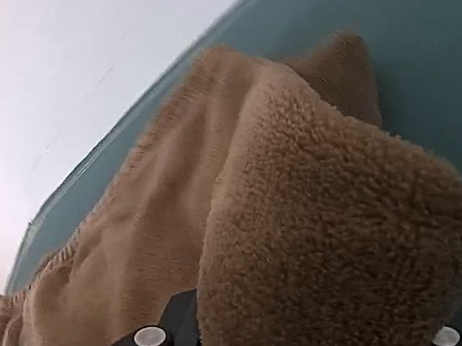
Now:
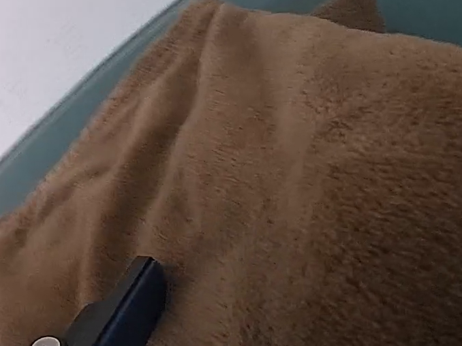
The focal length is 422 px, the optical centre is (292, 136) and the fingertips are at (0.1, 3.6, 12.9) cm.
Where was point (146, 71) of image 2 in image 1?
[167, 120]
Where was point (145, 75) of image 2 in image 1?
[166, 123]
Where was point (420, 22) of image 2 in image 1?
[415, 52]
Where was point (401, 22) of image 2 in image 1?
[395, 54]
